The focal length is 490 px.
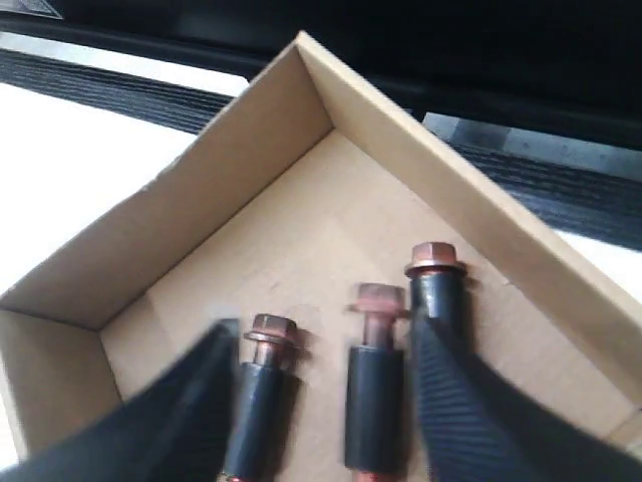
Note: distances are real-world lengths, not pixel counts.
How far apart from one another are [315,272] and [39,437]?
4.02 inches

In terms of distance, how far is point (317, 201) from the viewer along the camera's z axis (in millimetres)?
202

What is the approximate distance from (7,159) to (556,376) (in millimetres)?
300

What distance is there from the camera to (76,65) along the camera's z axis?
0.314 meters

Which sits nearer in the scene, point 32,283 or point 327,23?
point 32,283

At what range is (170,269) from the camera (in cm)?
21.1

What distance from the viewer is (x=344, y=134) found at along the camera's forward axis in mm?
212

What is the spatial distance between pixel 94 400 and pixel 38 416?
26mm

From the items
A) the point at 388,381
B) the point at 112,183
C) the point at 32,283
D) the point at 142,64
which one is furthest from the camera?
the point at 142,64

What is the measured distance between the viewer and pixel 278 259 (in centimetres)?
19.6

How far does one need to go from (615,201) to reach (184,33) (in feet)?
0.715

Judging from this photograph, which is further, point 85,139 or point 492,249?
point 85,139

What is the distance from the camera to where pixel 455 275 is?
0.163m

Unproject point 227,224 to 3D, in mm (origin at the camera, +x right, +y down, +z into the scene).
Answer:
(-43, 2, 212)

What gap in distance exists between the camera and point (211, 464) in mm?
96

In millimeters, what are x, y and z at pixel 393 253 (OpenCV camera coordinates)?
(25, 13, 181)

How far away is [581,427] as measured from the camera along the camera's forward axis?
5.43 inches

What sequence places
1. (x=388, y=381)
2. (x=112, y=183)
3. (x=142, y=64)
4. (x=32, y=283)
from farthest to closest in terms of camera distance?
1. (x=142, y=64)
2. (x=112, y=183)
3. (x=32, y=283)
4. (x=388, y=381)

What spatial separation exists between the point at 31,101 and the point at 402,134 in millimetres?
261

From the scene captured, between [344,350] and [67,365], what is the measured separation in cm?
10.2

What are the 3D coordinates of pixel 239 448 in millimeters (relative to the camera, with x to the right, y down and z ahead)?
(-27, 71, 153)

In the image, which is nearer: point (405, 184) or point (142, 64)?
point (405, 184)

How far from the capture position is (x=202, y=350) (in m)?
0.096
